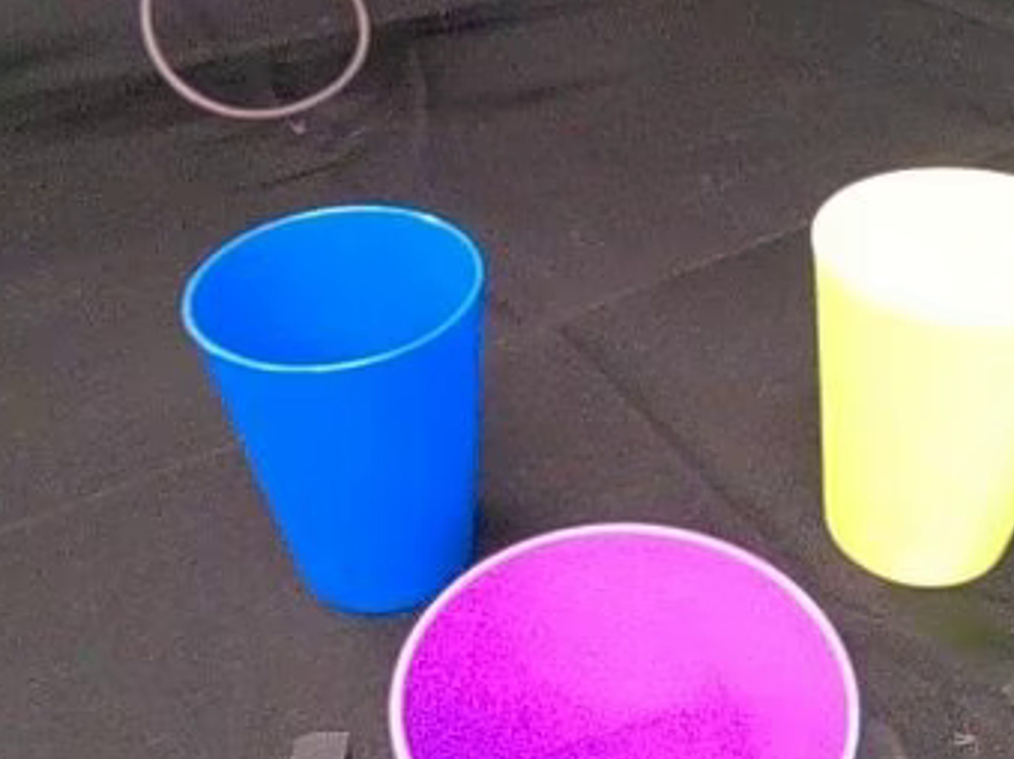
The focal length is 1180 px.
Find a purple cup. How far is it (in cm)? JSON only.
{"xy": [623, 703], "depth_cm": 18.9}
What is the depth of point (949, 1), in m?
0.567
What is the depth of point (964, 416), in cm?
23.5
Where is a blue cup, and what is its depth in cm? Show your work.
Location: (333, 321)
Edges: (333, 210), (333, 605)
Size in the image = 605 − 210 = 395 px
Real size ≈ 9.3 cm
Depth = focal length × real size / size in the image = 1180 × 9.3 / 395 = 27.8 cm
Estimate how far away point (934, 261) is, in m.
0.273
